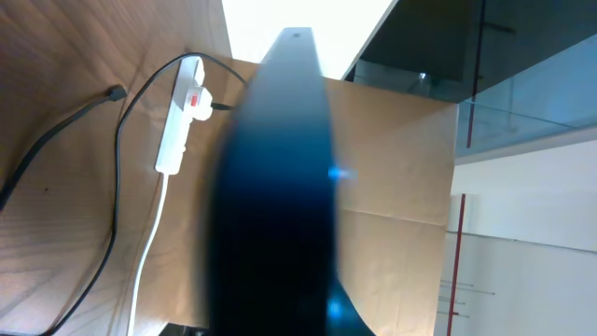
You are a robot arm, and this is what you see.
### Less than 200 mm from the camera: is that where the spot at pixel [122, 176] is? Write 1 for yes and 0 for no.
0

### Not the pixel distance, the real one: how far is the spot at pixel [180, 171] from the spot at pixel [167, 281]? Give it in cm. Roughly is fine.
It comes to 27 cm.

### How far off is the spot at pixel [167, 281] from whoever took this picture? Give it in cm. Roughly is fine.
Roughly 70 cm from the viewpoint.

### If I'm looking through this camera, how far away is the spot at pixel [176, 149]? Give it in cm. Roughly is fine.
I'd estimate 51 cm.

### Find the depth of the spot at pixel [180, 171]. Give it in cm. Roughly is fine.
64 cm.

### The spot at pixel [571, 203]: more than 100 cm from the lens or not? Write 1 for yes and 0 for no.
1

